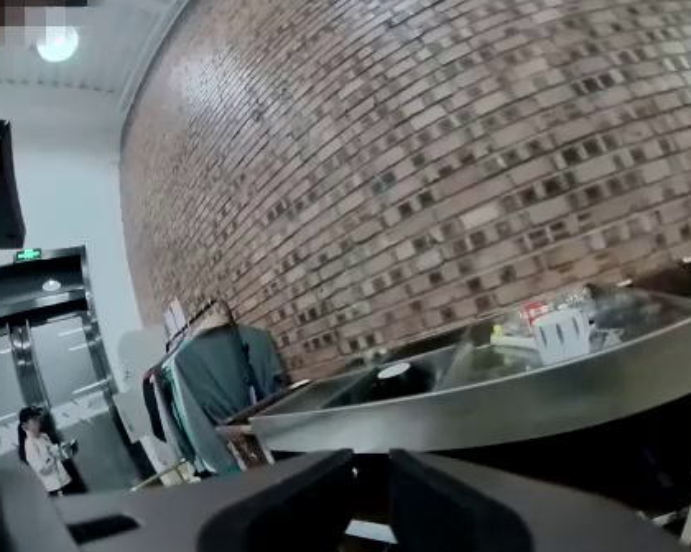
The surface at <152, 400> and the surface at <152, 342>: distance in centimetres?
93.1 centimeters
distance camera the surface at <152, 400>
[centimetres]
118.0 centimeters
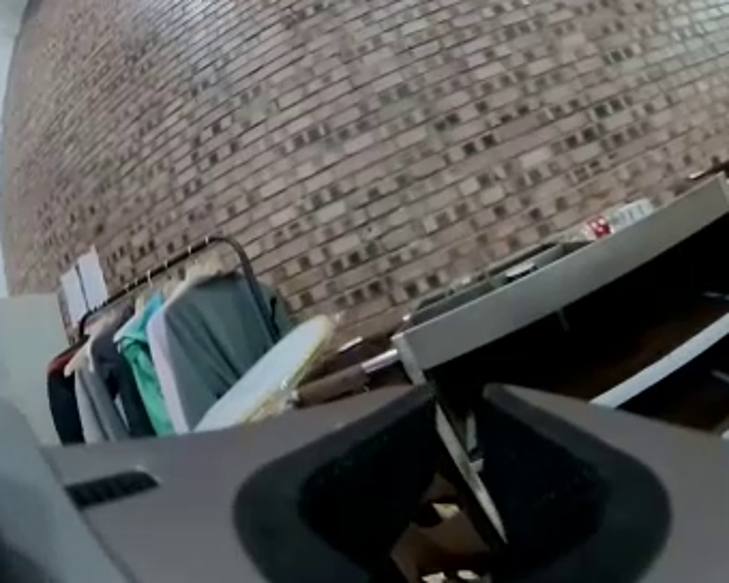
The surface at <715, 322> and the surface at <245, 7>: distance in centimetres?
194.3 centimeters
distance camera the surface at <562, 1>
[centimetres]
72.1 centimeters
